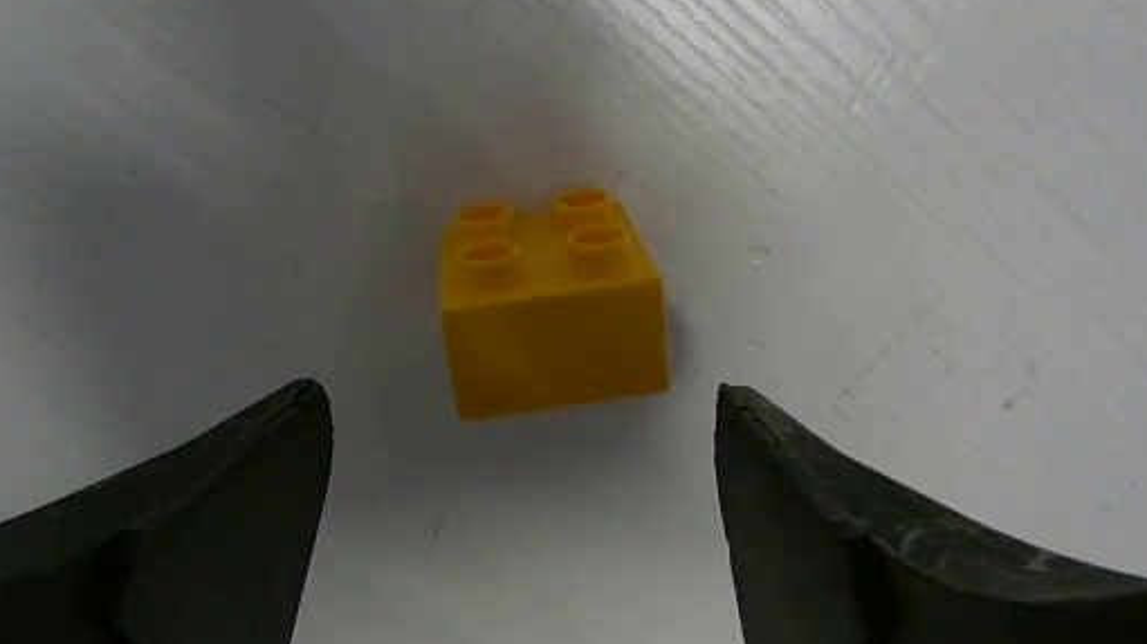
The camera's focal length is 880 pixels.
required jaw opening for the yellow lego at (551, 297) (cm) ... 3
